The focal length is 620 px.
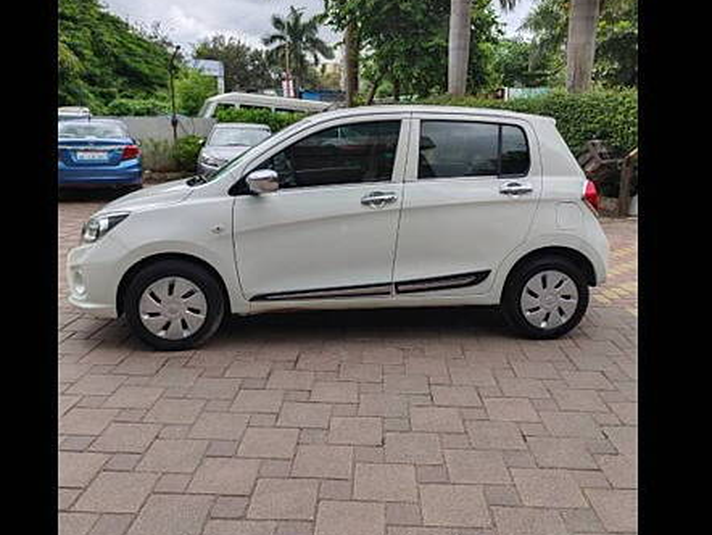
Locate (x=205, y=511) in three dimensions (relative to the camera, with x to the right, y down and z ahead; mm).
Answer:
(-596, 961, 2503)

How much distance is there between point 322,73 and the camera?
5708 cm

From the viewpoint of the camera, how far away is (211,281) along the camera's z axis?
13.3ft

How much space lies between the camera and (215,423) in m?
3.22

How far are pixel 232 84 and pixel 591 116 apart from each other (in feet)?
146

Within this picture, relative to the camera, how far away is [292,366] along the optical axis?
3934mm

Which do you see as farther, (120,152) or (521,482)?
(120,152)

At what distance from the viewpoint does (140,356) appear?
13.4ft

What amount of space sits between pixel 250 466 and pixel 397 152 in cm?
225

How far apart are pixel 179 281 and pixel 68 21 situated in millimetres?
26336

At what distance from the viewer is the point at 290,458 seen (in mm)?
2892

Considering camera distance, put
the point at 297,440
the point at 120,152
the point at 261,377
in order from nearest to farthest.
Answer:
1. the point at 297,440
2. the point at 261,377
3. the point at 120,152

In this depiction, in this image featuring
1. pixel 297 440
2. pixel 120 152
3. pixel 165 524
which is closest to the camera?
pixel 165 524

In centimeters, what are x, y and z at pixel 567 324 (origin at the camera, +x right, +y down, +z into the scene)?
(151, 40, 446)

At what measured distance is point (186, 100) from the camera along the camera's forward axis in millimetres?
22477

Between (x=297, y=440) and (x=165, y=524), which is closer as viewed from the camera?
(x=165, y=524)

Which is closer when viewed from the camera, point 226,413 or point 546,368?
point 226,413

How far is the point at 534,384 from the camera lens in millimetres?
3741

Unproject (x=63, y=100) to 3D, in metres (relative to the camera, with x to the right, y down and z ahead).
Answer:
(-11.50, -6.55, 23.67)

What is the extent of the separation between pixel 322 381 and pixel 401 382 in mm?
469

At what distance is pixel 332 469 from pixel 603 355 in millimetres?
2313

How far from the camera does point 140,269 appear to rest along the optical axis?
13.2 ft

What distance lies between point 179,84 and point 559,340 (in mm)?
22097
